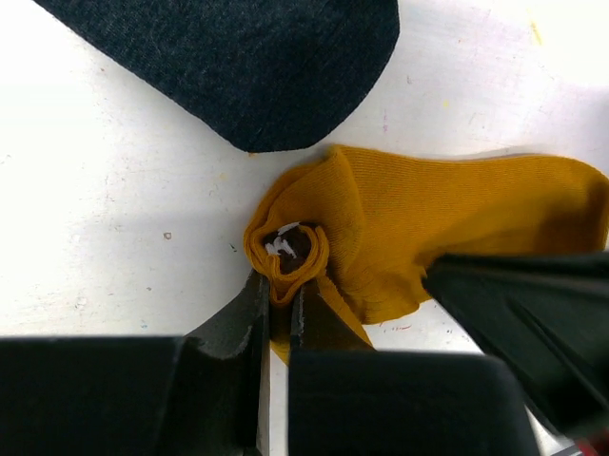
> how much further does the gripper need to advance to be level with the sock @ (x=271, y=71)
Roughly is fine. Tell me briefly.
About 3 centimetres.
